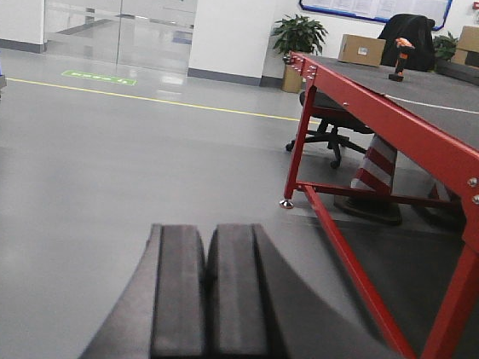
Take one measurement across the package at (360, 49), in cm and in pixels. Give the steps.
Physical size ≈ 23.6 cm
Edges: (341, 47), (382, 53)
Size in the image = √((382 - 341)² + (53 - 47)²) = 41 px
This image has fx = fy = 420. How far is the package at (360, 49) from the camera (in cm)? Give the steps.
Depth = focal length · physical size / size in the image = 420 · 23.6 / 41 = 241.8 cm
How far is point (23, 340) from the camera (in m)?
1.21
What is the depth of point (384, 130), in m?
1.27
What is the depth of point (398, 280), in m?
1.75
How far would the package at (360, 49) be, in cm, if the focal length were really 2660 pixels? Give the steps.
Depth = focal length · physical size / size in the image = 2660 · 23.6 / 41 = 1531.1 cm
